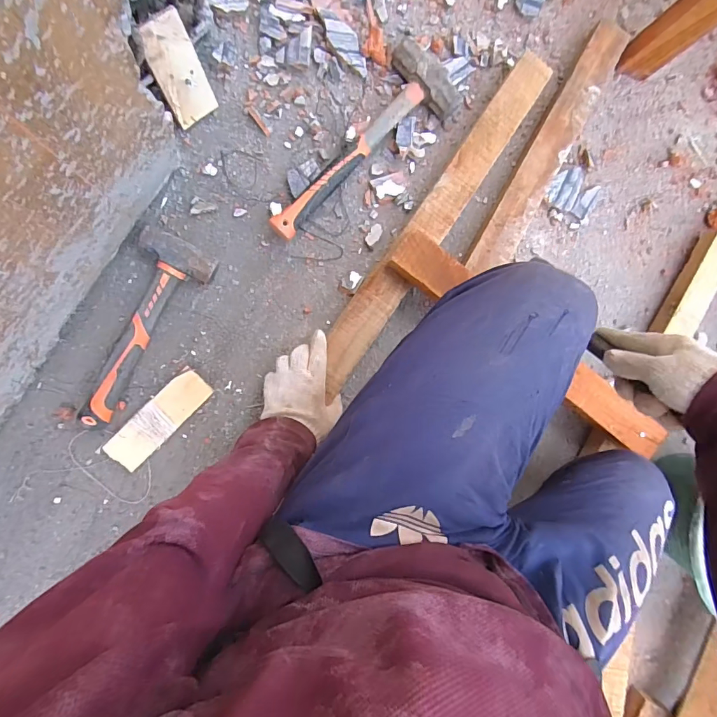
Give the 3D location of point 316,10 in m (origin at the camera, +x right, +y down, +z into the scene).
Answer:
(-0.060, -0.497, 0.601)

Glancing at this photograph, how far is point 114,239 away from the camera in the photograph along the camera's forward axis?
508mm

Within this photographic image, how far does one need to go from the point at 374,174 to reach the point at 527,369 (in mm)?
415

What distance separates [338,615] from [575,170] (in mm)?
731

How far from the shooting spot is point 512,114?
0.627 m

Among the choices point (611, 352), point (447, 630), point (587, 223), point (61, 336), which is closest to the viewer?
point (447, 630)

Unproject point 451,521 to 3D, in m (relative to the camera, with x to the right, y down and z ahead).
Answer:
(0.083, 0.145, 0.372)

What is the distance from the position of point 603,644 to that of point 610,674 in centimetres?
35.2

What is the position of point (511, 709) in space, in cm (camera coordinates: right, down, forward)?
(7.4, 17.0, 20.4)

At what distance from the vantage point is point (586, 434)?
2.315ft

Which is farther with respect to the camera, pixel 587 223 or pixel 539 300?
pixel 587 223

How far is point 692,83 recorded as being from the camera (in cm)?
73.5

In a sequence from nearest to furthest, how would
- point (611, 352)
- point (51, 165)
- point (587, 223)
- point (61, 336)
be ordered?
point (51, 165)
point (611, 352)
point (61, 336)
point (587, 223)

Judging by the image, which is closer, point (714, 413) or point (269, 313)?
point (714, 413)

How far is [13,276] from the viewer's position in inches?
15.15

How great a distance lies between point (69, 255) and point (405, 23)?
1.913 feet

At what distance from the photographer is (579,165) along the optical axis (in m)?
0.690

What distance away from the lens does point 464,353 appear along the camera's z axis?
36.9cm

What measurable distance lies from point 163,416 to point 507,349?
475 mm

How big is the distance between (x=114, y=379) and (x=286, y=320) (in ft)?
0.795

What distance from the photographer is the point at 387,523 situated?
0.353 metres

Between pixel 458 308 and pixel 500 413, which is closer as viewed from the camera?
pixel 500 413

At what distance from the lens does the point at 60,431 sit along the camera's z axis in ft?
1.921
